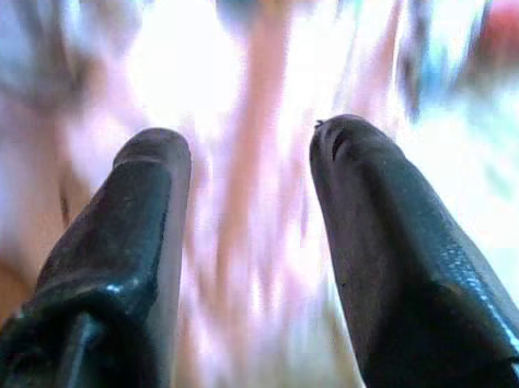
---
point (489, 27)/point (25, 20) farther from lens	point (489, 27)
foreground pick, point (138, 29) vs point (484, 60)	point (138, 29)
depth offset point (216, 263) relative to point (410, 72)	-5 centimeters
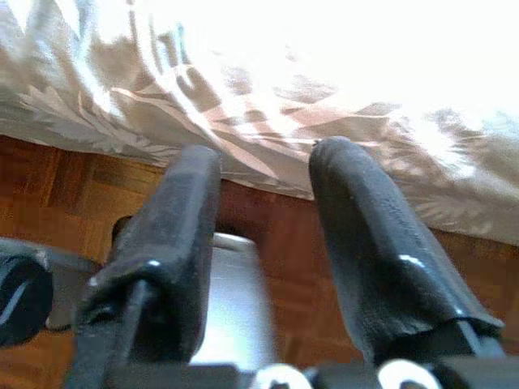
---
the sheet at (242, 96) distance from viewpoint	27 centimeters
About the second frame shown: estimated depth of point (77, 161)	72 centimeters
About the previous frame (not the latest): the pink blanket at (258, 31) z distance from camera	34 centimeters
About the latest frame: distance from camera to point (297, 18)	26 centimeters
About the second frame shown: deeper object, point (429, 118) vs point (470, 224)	point (470, 224)
